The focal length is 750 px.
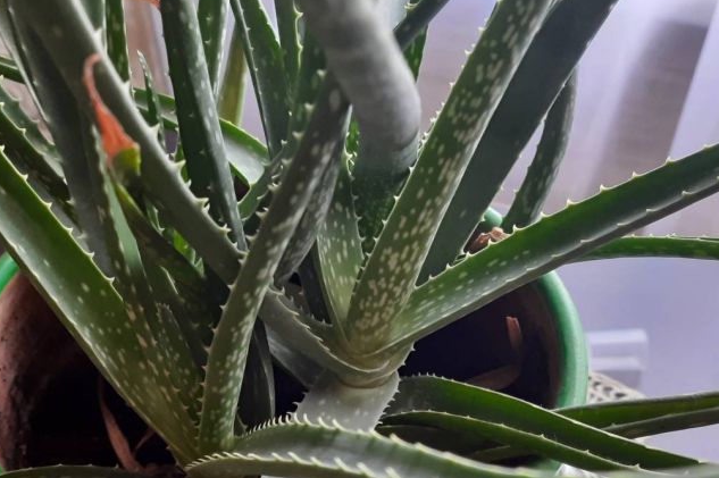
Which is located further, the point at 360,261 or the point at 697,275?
the point at 697,275

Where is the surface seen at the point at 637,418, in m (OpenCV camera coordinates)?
(0.12, 0.08, 0.32)

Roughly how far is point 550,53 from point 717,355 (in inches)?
24.3

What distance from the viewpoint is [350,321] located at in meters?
0.34

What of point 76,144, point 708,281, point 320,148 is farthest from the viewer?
point 708,281

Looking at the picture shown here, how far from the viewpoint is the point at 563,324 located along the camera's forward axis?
0.41 meters

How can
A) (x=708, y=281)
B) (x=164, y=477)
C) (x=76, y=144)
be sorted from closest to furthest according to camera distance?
(x=76, y=144) < (x=164, y=477) < (x=708, y=281)

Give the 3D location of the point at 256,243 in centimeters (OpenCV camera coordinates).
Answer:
(-3, 0, 24)

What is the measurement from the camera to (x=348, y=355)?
36 centimetres

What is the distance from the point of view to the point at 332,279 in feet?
1.17

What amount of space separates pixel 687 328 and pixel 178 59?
0.69 meters

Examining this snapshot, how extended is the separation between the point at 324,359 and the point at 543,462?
0.36 feet

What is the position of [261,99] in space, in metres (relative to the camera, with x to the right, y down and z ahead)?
(-0.05, -0.07, 0.37)

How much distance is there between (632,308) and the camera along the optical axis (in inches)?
32.3

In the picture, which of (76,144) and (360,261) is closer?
(76,144)

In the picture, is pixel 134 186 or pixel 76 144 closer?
pixel 134 186

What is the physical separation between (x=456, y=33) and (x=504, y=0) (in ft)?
1.41

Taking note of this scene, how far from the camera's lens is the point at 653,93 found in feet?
2.14

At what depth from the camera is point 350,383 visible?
14.3 inches

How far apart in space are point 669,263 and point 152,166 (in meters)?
0.69

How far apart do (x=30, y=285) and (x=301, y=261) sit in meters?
0.19

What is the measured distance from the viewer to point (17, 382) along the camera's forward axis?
1.41 ft

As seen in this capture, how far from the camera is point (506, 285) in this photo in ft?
1.02
